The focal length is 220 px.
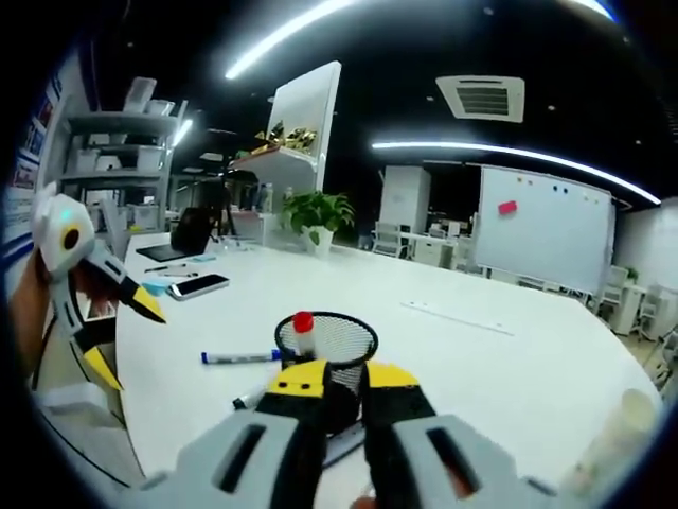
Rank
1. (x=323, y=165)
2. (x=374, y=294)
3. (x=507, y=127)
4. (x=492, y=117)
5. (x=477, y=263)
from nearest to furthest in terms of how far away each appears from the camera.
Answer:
(x=374, y=294)
(x=477, y=263)
(x=323, y=165)
(x=492, y=117)
(x=507, y=127)

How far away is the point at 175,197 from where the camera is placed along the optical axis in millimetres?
5449

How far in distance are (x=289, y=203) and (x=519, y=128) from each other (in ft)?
11.882

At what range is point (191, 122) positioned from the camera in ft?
9.554

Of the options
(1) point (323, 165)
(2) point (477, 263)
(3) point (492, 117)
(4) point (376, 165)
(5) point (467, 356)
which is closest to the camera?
(5) point (467, 356)

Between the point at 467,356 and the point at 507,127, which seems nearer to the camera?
the point at 467,356

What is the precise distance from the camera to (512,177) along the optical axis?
3.150ft

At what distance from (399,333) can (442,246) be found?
2901 mm

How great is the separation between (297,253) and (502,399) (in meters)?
0.948

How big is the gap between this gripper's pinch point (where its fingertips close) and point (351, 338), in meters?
0.079

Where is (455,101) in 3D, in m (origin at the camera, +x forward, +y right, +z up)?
(1.937, 1.241, 1.795)

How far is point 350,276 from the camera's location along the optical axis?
74.4 cm

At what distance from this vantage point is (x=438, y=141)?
3593 millimetres

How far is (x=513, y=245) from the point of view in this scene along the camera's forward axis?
0.991 meters

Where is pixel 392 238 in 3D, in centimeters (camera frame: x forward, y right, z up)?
(359.5, 71.1, 27.2)

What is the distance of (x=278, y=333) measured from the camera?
0.173m

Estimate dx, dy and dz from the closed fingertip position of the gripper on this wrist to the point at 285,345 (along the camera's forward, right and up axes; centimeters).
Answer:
(3.3, -6.1, -1.6)

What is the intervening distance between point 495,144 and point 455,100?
172.8 centimetres

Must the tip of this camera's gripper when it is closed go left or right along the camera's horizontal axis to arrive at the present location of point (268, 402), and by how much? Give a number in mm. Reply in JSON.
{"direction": "left", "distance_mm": 40}

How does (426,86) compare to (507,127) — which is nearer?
(426,86)

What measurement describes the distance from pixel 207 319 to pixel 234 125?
4.560 meters

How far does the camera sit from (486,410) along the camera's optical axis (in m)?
0.179

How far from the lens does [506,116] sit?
1.809 metres

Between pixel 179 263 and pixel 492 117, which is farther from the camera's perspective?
pixel 492 117

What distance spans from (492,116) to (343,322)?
307.7 cm

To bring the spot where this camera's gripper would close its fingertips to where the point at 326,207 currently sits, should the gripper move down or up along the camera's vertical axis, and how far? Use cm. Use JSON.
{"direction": "up", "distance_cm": 26.8}

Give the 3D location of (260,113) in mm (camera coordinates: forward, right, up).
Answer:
(3173, -1582, 2506)
